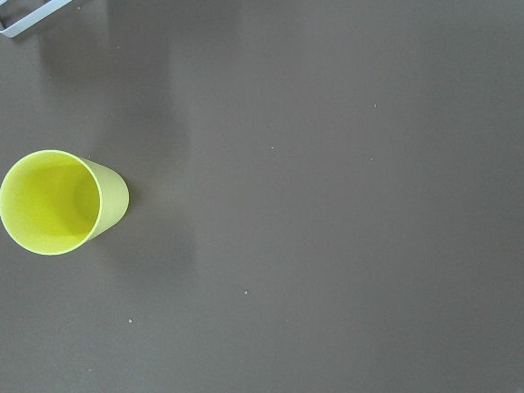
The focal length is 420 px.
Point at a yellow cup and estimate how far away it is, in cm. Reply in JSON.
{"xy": [57, 202], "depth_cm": 36.7}
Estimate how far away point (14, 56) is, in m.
0.392
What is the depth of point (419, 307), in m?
0.384
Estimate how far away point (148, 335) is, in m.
0.388
